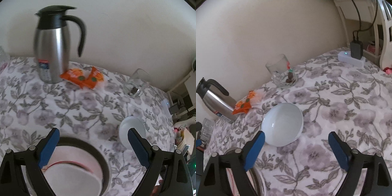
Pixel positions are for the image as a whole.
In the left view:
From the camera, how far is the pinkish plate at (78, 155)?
19.4 centimeters
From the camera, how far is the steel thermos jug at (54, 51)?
21.9 centimeters
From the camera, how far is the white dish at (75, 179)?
10.7 centimeters
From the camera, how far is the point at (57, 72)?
29.1 centimeters
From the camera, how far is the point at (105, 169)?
18.8 centimeters
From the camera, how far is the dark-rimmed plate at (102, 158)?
20.1 centimeters
